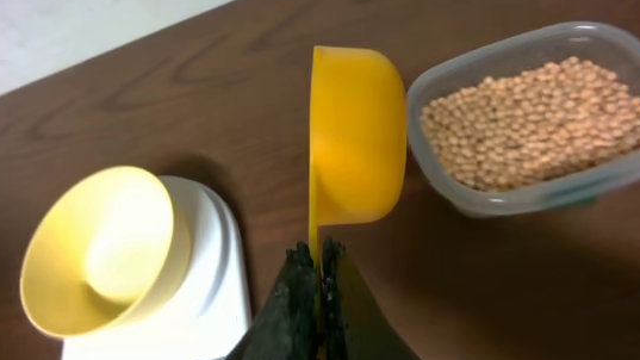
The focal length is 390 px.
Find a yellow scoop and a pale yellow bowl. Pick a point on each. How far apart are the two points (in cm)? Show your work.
Yellow scoop: at (356, 85), depth ≈ 10.2 cm
Pale yellow bowl: at (105, 264), depth ≈ 29.9 cm
Difference across the image ≈ 20.2 cm
Depth difference = 29.9 - 10.2 = 19.7 cm
Total distance = √(difference across the image² + depth difference²) = √(20.2² + 19.7²) = 28.2 cm
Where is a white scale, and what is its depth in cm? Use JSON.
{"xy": [192, 331], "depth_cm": 27.1}
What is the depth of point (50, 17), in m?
0.464
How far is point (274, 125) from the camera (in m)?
0.391
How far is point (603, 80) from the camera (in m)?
0.270
